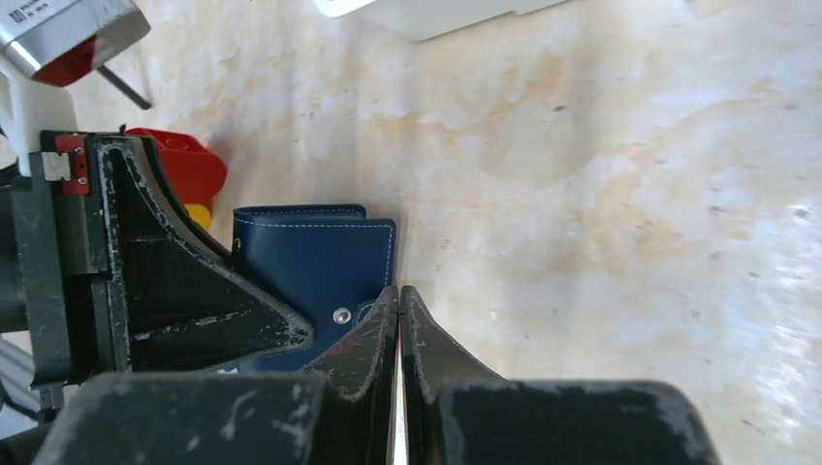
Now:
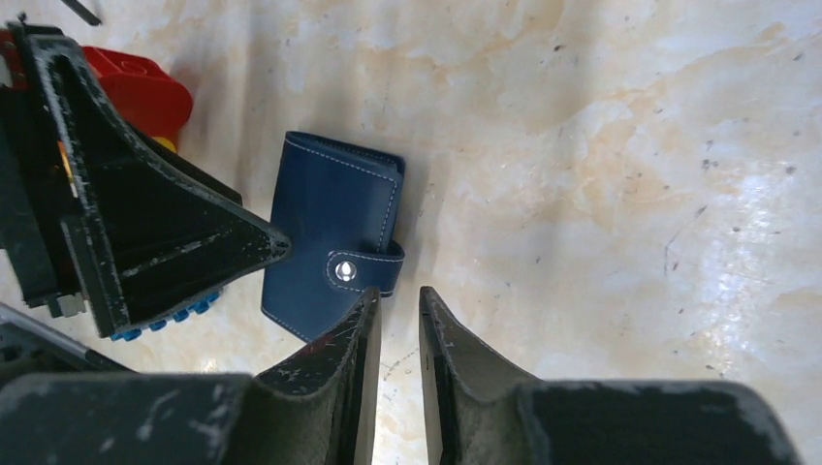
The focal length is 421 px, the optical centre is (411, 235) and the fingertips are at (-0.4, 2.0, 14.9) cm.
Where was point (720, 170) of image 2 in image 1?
[730, 217]
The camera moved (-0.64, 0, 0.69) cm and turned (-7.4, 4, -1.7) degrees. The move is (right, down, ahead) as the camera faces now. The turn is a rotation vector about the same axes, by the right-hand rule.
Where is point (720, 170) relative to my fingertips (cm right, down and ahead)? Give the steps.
In image 1: (730, 217)
Lens distortion: small
Corrected for the turn = (730, 217) rotated by (7.4, -4, 1.7) degrees = (691, 173)
Parallax in x = 691 - 720 = -29 px
Pixels from centre = 691 - 411 = 280 px
Depth = (focal length · move right - pixels from centre · move ahead) / parallax = (421 · (-0.64) - 280 · 0.69) / (-29) = (-269.44 - 193.2) / (-29) = -462.64 / (-29) = 16.0 cm
Right of the camera ≈ 12.0 cm
Down from the camera ≈ -2.5 cm
From the fingertips = (right, down, depth) - fingertips = (12.0, -2.5, 16.0) - (-0.4, 2.0, 14.9) = (12.4, -4.5, 1.1) cm
Between the fingers? no
